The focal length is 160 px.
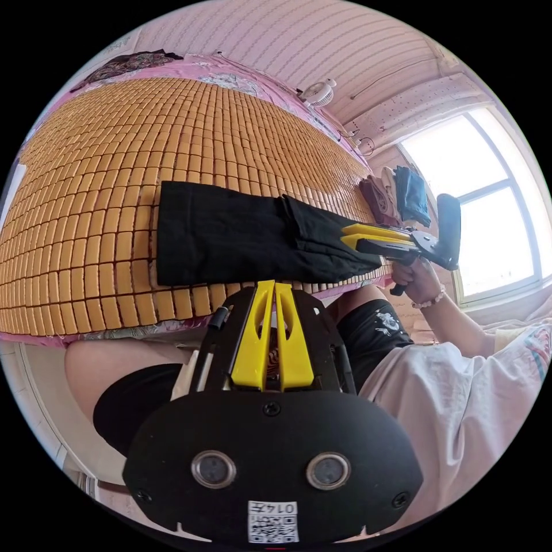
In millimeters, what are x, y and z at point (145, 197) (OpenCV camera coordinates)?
(-197, -124, 171)

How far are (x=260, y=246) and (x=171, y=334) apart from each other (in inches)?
7.80

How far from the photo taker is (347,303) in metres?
0.527

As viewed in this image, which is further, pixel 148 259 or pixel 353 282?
pixel 353 282

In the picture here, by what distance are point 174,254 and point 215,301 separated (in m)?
0.085

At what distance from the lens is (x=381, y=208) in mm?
658

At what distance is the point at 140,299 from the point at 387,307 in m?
0.567

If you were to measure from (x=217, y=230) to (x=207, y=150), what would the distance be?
0.203m

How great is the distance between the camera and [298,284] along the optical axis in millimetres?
306

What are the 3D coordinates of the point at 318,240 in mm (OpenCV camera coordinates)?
(88, -89, 343)

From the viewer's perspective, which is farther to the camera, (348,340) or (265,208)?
(348,340)

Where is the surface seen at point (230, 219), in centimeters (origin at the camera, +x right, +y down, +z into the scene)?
(-7.5, -9.7, 24.0)

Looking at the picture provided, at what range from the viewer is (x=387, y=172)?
619mm

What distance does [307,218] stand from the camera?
340mm

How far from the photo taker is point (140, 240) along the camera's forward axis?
0.164m

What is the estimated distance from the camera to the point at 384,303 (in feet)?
1.434

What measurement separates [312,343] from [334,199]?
54.4 cm

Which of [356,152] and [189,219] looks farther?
[356,152]

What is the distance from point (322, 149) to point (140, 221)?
0.784 m

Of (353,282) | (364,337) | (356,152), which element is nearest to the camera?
(364,337)

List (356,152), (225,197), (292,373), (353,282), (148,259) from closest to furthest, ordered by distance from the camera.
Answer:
(292,373)
(148,259)
(225,197)
(353,282)
(356,152)

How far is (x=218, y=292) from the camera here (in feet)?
0.725

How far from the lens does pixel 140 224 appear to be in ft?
0.543
